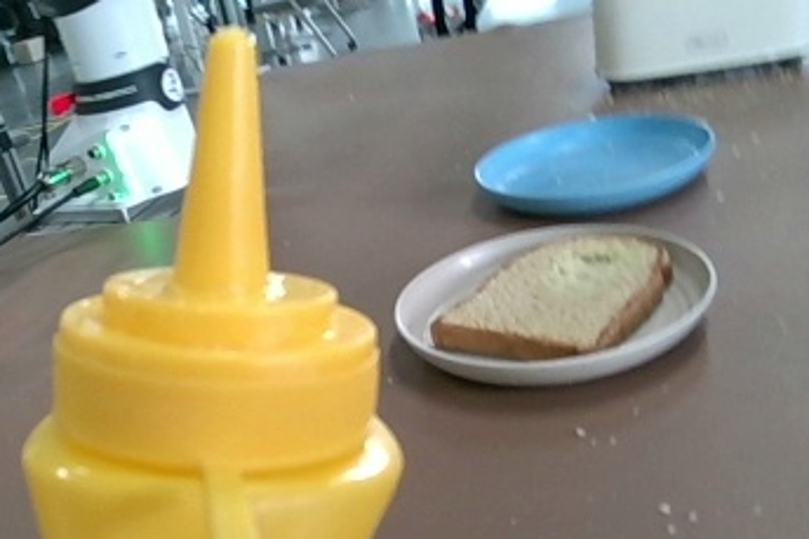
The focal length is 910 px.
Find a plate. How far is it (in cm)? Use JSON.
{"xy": [455, 278], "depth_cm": 64.6}
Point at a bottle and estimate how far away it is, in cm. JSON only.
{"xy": [219, 361], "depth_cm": 8.8}
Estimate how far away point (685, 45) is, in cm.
97.5
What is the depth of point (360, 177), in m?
0.97
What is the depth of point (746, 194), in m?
0.70
